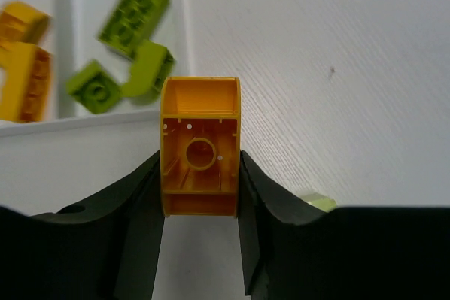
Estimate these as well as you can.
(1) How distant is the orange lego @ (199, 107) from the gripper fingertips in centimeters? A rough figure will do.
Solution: 3
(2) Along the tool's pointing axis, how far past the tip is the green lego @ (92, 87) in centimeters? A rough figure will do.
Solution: 8
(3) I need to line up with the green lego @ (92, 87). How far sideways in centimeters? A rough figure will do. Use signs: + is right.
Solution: -9
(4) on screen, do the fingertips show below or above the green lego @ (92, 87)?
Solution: below
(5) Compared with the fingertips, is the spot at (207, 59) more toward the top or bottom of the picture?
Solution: top
